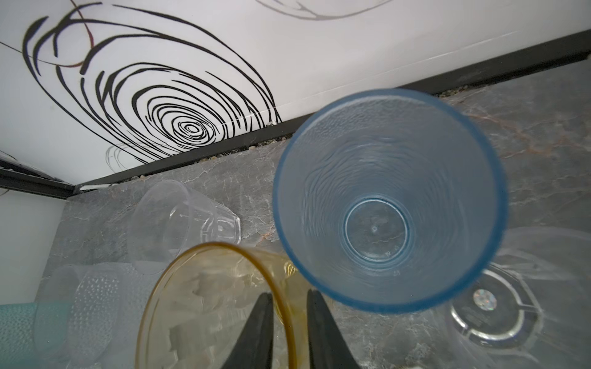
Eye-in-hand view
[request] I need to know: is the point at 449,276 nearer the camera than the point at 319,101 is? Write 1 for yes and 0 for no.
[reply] 1
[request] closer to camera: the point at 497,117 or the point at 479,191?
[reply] Looking at the point at 497,117 and the point at 479,191, what sits nearer the lens is the point at 479,191.
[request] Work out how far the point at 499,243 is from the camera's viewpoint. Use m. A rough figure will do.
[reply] Judging by eye, the point at 499,243 is 0.06 metres from the camera.
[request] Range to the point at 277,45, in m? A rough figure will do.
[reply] The range from the camera to the point at 277,45 is 0.22 metres.
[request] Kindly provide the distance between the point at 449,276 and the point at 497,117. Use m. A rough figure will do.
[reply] The Euclidean distance from the point at 449,276 to the point at 497,117 measures 0.20 metres.
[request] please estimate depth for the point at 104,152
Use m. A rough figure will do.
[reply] The camera sees the point at 104,152 at a depth of 0.40 metres.
